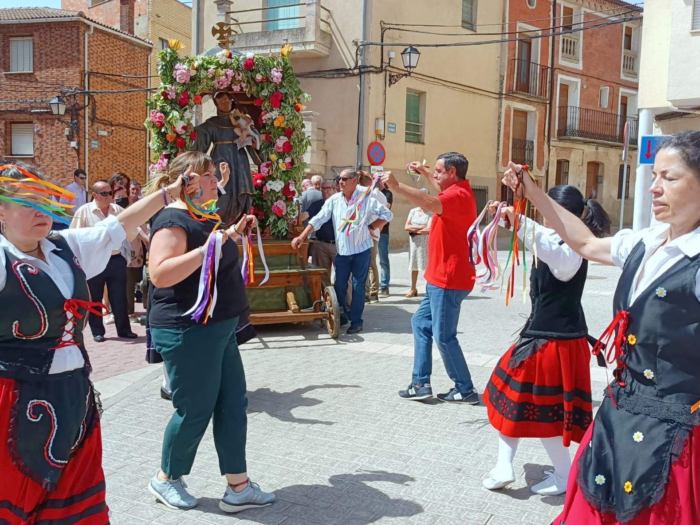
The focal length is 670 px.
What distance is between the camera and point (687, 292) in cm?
218

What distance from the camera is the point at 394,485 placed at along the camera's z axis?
395 cm

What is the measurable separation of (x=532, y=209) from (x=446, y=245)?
18.7m

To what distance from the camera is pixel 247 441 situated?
15.2ft

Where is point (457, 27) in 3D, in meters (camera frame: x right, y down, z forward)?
(3.42, -7.48, 21.29)

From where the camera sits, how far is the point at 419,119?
21.1 metres

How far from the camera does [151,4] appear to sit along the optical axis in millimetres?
29338

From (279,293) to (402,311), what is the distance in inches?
94.2

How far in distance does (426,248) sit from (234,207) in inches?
161

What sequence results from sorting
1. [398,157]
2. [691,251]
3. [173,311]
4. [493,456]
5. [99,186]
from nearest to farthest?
[691,251], [173,311], [493,456], [99,186], [398,157]

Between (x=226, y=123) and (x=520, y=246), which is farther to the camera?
(x=226, y=123)

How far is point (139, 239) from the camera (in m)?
8.96

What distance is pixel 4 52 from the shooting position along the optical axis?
24606 millimetres

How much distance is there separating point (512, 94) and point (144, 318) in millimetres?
18447

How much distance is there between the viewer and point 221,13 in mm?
20784

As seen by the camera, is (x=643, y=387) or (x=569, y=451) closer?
(x=643, y=387)

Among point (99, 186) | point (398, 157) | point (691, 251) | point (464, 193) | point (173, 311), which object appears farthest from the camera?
point (398, 157)

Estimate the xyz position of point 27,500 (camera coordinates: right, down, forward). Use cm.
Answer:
(-118, 87, 245)

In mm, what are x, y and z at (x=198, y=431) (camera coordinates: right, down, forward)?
(-791, 881, 3489)

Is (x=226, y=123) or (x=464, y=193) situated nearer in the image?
(x=464, y=193)

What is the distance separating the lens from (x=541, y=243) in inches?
133

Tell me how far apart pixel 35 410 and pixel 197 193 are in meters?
1.46

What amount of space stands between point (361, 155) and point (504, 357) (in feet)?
51.2
